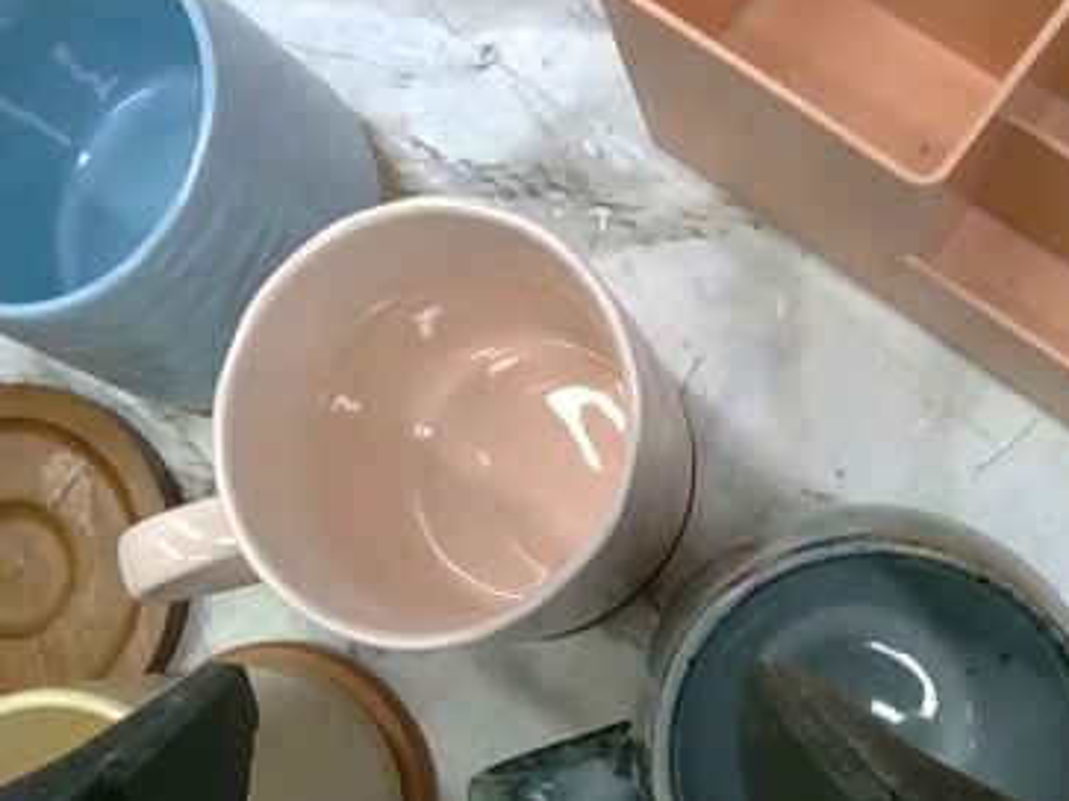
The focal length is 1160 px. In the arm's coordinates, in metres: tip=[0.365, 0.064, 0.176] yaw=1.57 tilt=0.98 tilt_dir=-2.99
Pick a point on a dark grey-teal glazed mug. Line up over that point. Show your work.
Dark grey-teal glazed mug: at (911, 611)
Going straight down, the gripper lands at: (647, 658)
Error right in the picture: about 0.065 m
Error up in the picture: about 0.011 m
Picture right, in the arm's axes = (cos(yaw), sin(yaw)) = (cos(1.57), sin(1.57)) = (0.001, 1.000)
Picture up, in the arm's axes = (-sin(yaw), cos(yaw)) = (-1.000, 0.001)
Move = error right * picture right + error up * picture up = 0.065 * (0.001, 1.000) + 0.011 * (-1.000, 0.001) = (-0.011, 0.065) m
New position = tip + move = (0.365, 0.064) + (-0.011, 0.065) = (0.354, 0.129) m
Distance to move = sqrt((-0.011)^2 + 0.065^2) = 0.066 m
Lined up to begin with (within 0.02 m)? 0.066 >= 0.02, so no
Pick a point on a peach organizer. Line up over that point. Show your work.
Peach organizer: at (1035, 78)
Going straight down, the gripper lands at: (647, 658)
Error right in the picture: about 0.086 m
Error up in the picture: about 0.113 m
Picture right, in the arm's axes = (cos(yaw), sin(yaw)) = (cos(1.57), sin(1.57)) = (0.001, 1.000)
Picture up, in the arm's axes = (-sin(yaw), cos(yaw)) = (-1.000, 0.001)
Move = error right * picture right + error up * picture up = 0.086 * (0.001, 1.000) + 0.113 * (-1.000, 0.001) = (-0.113, 0.086) m
New position = tip + move = (0.365, 0.064) + (-0.113, 0.086) = (0.252, 0.150) m
Distance to move = sqrt((-0.113)^2 + 0.086^2) = 0.142 m
Lined up to begin with (within 0.02 m)? 0.142 >= 0.02, so no
